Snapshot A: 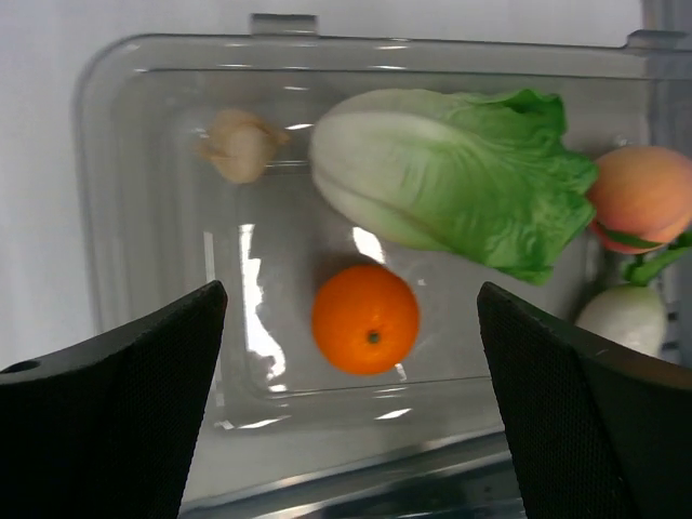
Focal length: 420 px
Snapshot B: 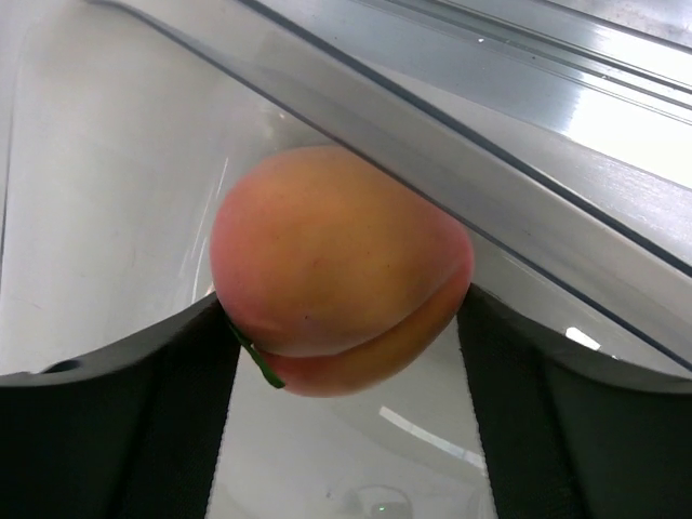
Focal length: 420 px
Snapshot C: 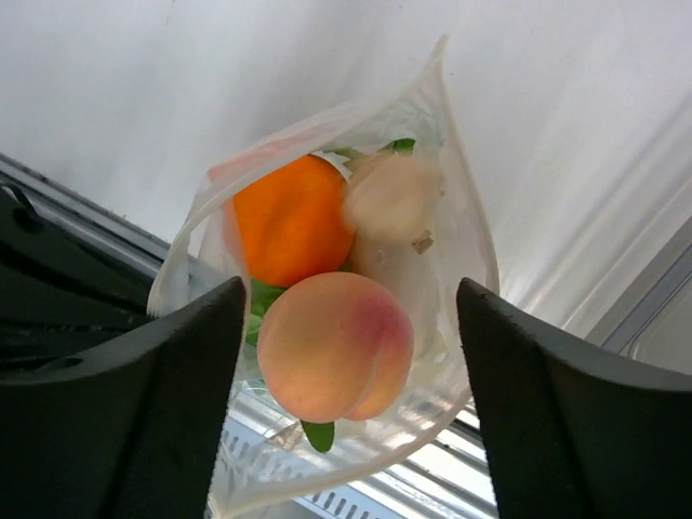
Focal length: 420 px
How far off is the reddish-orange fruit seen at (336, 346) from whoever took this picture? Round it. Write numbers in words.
nineteen centimetres
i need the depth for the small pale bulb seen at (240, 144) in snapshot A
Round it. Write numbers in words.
twenty-seven centimetres
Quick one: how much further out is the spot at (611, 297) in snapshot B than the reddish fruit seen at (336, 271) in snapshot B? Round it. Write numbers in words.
four centimetres
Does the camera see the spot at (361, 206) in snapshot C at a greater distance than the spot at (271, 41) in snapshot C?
no
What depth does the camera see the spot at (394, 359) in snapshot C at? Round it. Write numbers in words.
twenty-one centimetres
